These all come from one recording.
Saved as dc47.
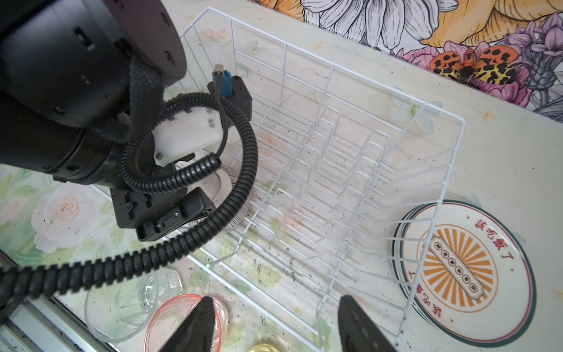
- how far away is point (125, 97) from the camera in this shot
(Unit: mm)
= 104
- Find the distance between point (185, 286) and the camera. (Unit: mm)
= 322
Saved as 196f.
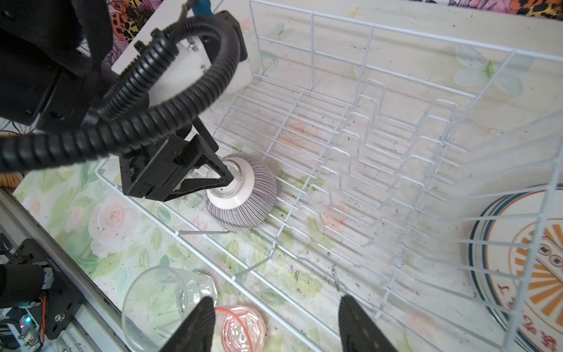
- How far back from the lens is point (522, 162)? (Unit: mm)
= 294
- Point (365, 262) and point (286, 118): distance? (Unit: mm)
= 251
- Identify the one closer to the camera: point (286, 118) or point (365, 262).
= point (365, 262)
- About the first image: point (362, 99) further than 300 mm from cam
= yep
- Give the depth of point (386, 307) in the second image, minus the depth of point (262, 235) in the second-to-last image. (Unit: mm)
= -87
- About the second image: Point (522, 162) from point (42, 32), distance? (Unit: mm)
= 478
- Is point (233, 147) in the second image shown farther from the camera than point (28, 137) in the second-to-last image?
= yep
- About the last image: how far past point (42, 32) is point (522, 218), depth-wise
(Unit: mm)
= 135
